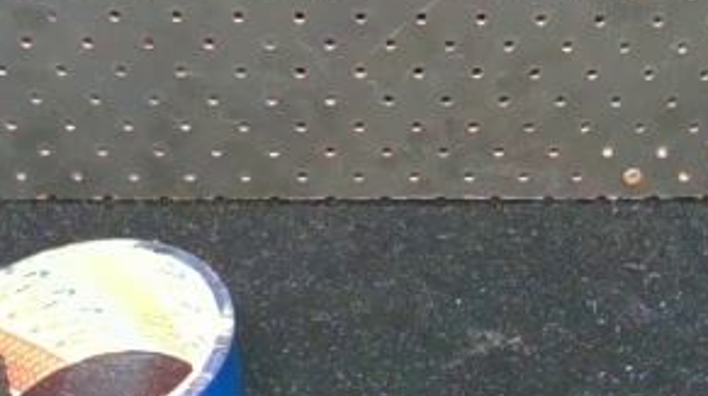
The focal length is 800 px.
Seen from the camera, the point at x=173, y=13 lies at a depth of 33.3 cm.
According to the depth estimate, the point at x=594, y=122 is 35.8 cm from the camera.
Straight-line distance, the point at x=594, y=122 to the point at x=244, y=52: 16.0 cm.
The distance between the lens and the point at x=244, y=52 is 34.2 cm.
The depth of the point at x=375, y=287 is 33.4 cm.
